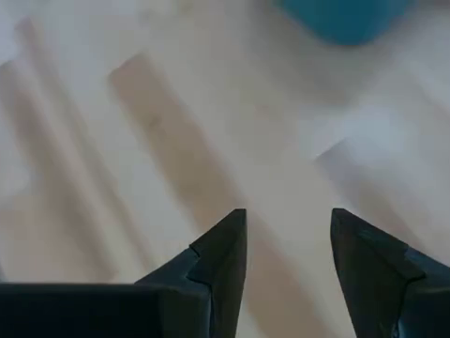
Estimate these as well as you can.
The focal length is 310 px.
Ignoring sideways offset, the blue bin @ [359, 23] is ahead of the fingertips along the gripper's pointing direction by 120 millimeters.
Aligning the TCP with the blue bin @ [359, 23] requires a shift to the right.
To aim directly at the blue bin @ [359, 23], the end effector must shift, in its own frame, up.
